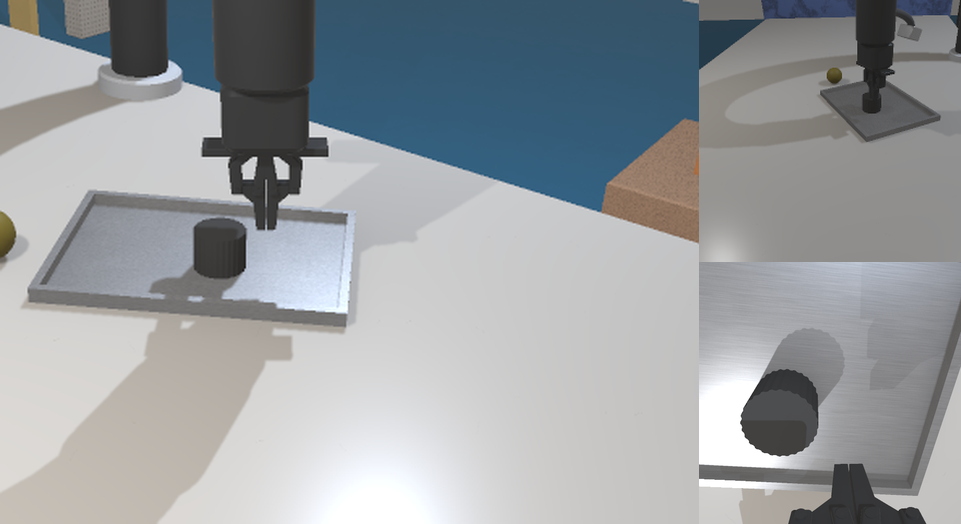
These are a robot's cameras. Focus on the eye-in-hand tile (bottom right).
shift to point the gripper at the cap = Left 3 cm / up 3 cm
